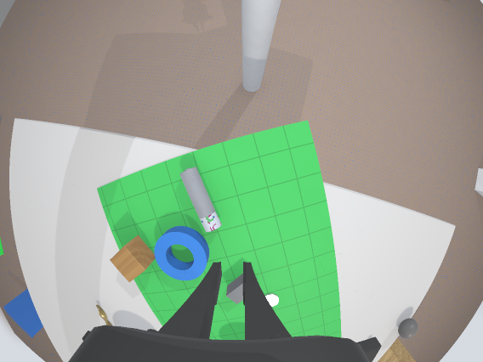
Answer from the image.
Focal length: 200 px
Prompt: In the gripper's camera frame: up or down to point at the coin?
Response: down

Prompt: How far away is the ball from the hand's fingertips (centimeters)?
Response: 38.0 centimetres

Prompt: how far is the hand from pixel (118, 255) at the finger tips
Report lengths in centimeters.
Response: 15.0 centimetres

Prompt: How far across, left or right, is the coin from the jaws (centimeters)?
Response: 4.1 centimetres right

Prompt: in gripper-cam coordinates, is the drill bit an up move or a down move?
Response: down

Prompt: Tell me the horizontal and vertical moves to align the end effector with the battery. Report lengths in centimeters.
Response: 3.6 centimetres left, then 2.7 centimetres up

